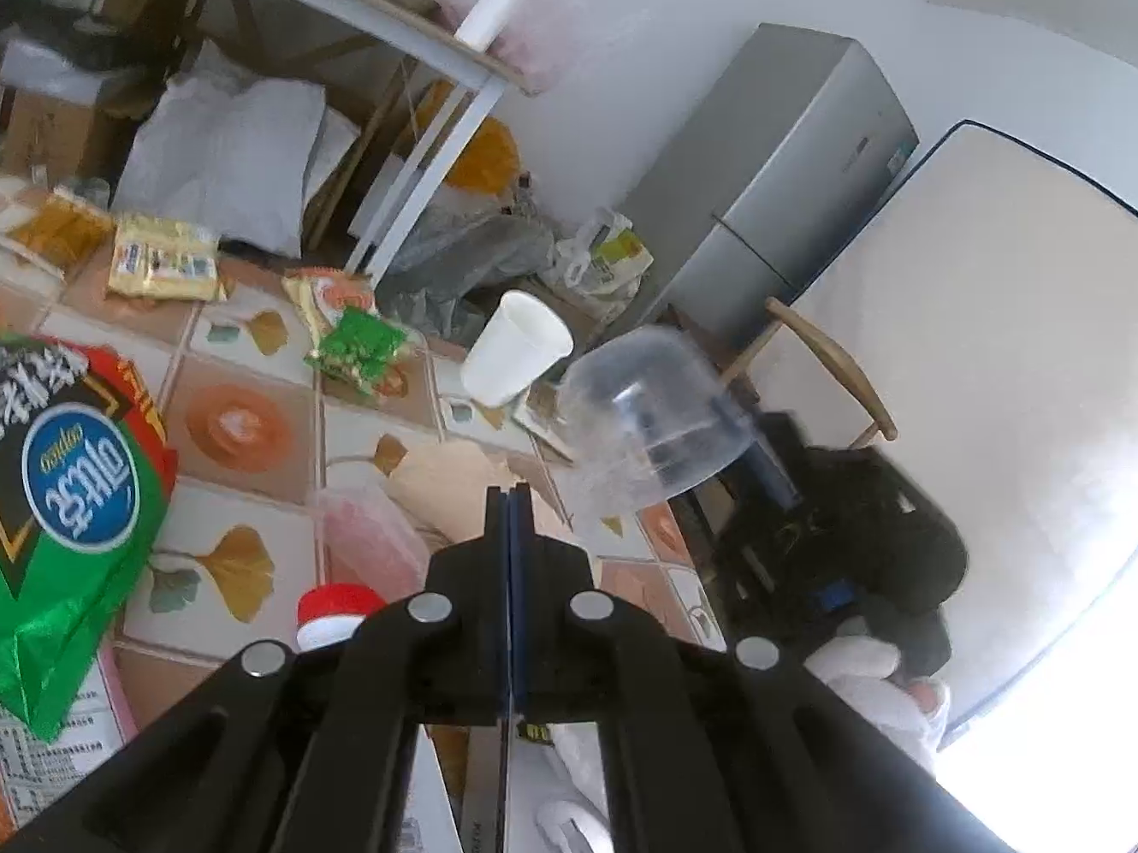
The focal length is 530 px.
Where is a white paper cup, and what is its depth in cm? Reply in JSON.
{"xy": [524, 340], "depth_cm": 41.4}
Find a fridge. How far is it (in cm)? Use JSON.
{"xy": [780, 166], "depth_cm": 148.2}
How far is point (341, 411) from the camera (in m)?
0.346
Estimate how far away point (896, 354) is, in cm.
126.5
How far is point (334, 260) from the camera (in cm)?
147.0
